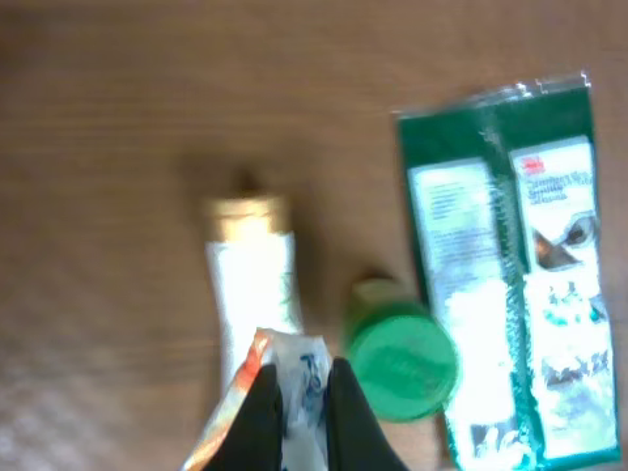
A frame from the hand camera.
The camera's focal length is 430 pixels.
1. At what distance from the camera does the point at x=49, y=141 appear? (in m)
roughly 0.303 m
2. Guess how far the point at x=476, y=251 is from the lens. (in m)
roughly 0.310 m
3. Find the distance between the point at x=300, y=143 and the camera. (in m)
roughly 0.311 m
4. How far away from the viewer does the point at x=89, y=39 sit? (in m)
roughly 0.295 m
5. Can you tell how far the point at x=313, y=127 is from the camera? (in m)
roughly 0.310 m
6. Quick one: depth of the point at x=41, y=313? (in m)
roughly 0.319 m
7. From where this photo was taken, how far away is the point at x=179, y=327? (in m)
roughly 0.326 m
